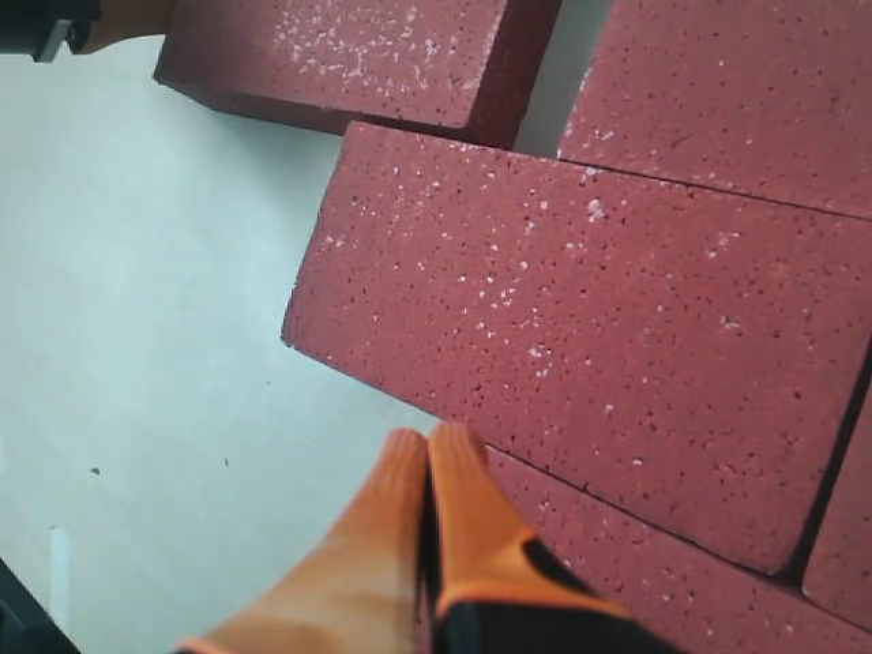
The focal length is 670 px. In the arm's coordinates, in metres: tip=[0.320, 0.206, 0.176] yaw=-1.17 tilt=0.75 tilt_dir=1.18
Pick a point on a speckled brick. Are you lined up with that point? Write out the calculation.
Speckled brick: at (651, 339)
Spot straight below the gripper: (643, 444)
Offset right in the picture ≈ 0.004 m
Offset up in the picture ≈ 0.037 m
Picture right, in the arm's axes = (cos(yaw), sin(yaw)) = (cos(-1.17), sin(-1.17)) = (0.390, -0.921)
Picture up, in the arm's axes = (-sin(yaw), cos(yaw)) = (0.921, 0.390)
Move = offset right × picture right + offset up × picture up = 0.004 × (0.390, -0.921) + 0.037 × (0.921, 0.390) = (0.036, 0.011) m
New position = tip + move = (0.320, 0.206) + (0.036, 0.011) = (0.356, 0.217) m
Distance to move = √(0.036² + 0.011²) = 0.038 m
Lined up (within 0.02 m)? 0.038 ≥ 0.02, so no
